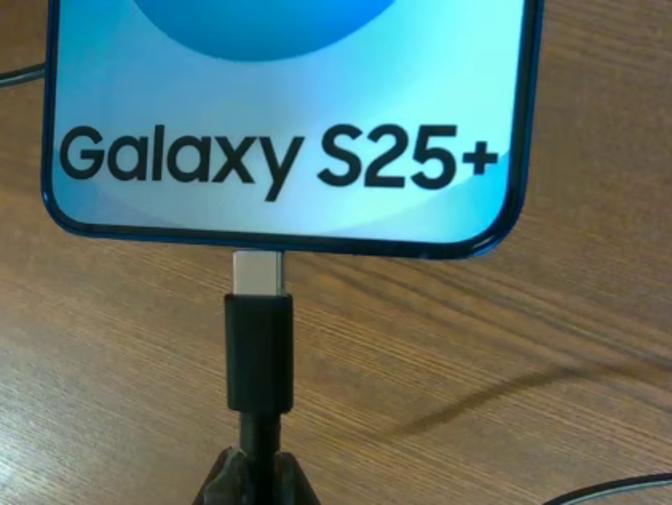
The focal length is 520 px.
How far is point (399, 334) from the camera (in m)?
0.285
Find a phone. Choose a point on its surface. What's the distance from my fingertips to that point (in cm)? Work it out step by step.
Where the fingertips would meet: pixel (264, 476), depth ≈ 9.5 cm
Phone: pixel (267, 125), depth ≈ 7.8 cm
Forward = object depth − fingertip depth = 7.8 − 9.5 = -1.7 cm
Right of the fingertips ≈ 0.1 cm
Down from the fingertips ≈ -5.9 cm
Straight-line distance = √(forward² + right² + down²) = √((-1.7)² + 0.1² + (-5.9)²) = 6.1 cm
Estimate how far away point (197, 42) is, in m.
0.081
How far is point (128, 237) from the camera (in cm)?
8.6
